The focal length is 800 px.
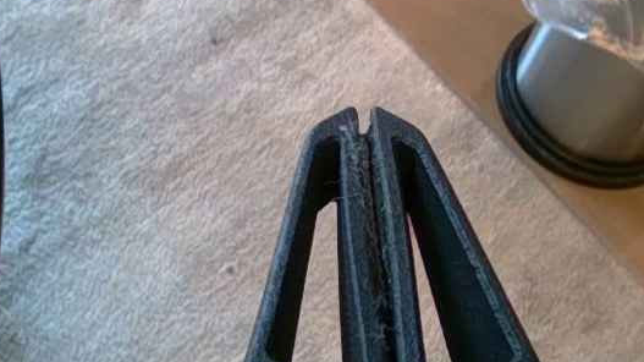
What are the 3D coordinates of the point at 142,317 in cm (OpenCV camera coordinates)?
(-17.4, 13.2, 76.6)

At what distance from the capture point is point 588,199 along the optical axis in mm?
866

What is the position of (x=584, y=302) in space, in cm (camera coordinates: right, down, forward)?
(26.0, 12.2, 81.0)

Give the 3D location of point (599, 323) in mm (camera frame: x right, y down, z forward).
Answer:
(272, 141, 802)

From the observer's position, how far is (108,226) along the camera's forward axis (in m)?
0.807

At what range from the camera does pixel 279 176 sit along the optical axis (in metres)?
0.842

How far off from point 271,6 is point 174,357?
42.9 cm

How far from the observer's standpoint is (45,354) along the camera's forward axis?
74.3 cm

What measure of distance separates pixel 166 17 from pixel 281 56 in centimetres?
14.4

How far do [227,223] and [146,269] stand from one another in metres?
0.094

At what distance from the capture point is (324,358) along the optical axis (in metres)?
0.745

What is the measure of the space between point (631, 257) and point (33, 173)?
62.6cm

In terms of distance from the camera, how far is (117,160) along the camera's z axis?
842mm

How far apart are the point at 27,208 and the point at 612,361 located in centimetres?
60.0

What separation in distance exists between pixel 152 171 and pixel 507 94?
1.308 feet

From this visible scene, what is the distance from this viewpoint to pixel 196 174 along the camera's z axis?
841mm

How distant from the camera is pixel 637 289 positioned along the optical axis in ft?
2.694

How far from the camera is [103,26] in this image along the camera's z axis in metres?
0.918
